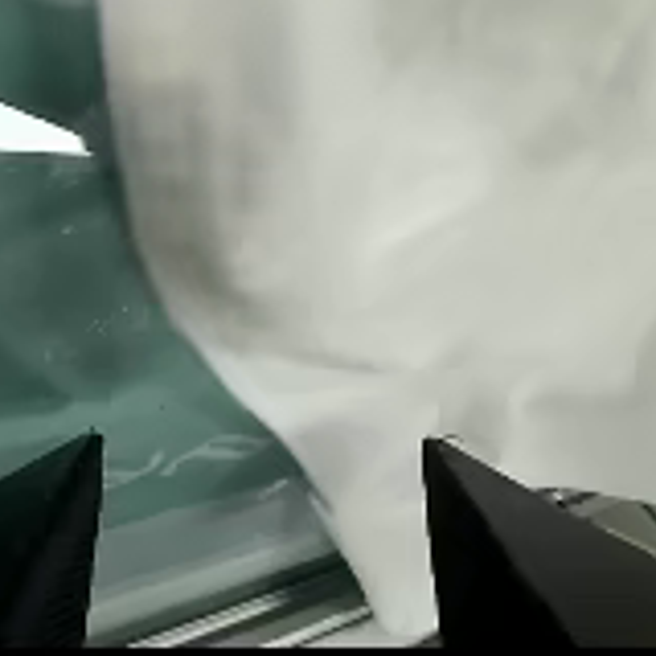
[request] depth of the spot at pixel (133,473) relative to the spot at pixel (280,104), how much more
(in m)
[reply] 0.058 metres.
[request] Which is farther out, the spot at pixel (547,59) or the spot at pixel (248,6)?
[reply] The spot at pixel (547,59).
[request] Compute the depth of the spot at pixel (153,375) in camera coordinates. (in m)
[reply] 0.187 metres.
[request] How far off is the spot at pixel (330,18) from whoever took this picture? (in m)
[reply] 0.144 metres.
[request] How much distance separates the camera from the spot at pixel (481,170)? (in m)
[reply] 0.195 metres.
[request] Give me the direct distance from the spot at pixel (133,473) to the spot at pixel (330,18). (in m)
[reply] 0.109 metres.
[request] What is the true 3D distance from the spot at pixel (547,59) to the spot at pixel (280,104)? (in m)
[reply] 0.057 metres.
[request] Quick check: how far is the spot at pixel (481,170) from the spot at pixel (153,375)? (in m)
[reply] 0.075 metres.
